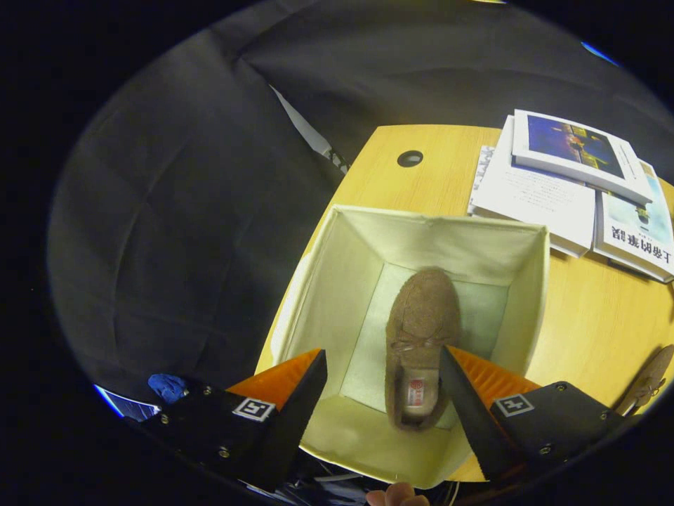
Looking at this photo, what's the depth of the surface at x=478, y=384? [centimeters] 7.7
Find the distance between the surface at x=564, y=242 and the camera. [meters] 0.174
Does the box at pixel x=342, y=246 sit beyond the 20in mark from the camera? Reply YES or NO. NO.
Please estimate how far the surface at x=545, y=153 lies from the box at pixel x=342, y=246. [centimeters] 31.4
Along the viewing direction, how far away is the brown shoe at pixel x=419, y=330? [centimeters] 22.9
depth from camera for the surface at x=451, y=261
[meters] 0.242
